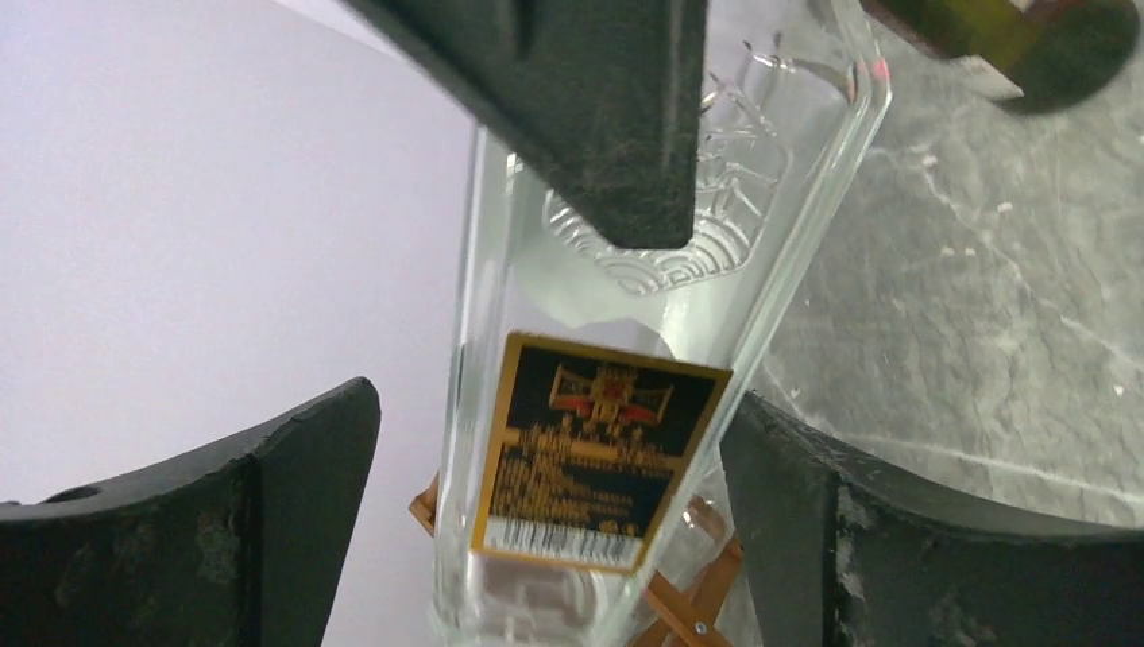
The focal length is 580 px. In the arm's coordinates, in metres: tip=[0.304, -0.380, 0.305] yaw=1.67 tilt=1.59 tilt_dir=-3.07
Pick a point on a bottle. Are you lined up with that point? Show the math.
Bottle: pixel (1035, 53)
Spot straight below the gripper: (1137, 581)
Offset right in the picture ≈ 0.111 m, ignoring height (the point only appears left of the landing spot because of the viewpoint)
Offset up in the picture ≈ 0.229 m
Picture right, in the arm's axes = (cos(yaw), sin(yaw)) = (cos(1.67), sin(1.67)) = (-0.099, 0.995)
Picture up, in the arm's axes = (-sin(yaw), cos(yaw)) = (-0.995, -0.099)
Move = offset right × picture right + offset up × picture up = 0.111 × (-0.099, 0.995) + 0.229 × (-0.995, -0.099) = (-0.239, 0.088) m
Goal = tip + move = (0.304, -0.380) + (-0.239, 0.088) = (0.065, -0.292) m
Distance to move = √((-0.239)² + 0.088²) = 0.255 m
Lined up (within 0.02 m)? 0.255 ≥ 0.02, so no
